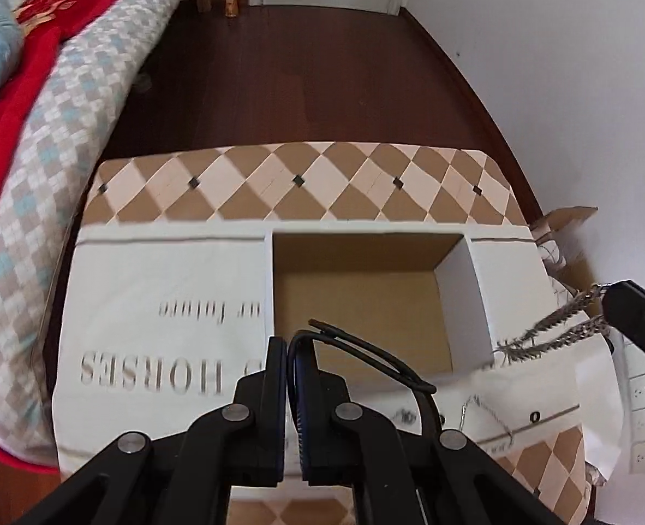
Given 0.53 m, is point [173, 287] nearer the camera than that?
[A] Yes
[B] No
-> A
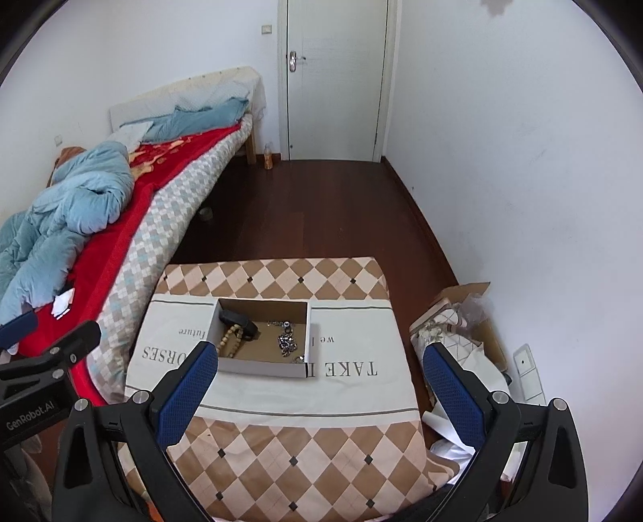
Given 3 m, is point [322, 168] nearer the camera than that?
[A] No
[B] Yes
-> B
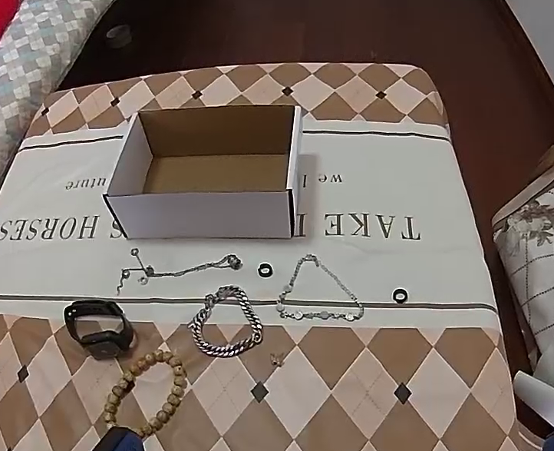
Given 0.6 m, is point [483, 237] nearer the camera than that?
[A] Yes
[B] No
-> B
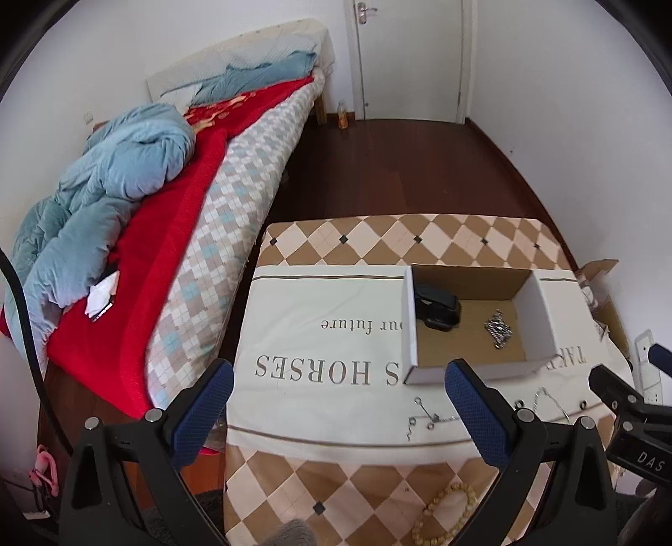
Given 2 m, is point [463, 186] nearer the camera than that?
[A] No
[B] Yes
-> B
